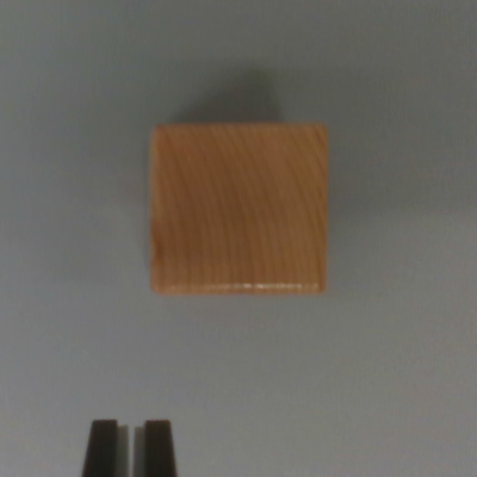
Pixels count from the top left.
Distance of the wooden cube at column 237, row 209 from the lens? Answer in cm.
about 18.1 centimeters
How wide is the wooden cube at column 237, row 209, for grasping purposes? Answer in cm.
about 4.4 centimeters
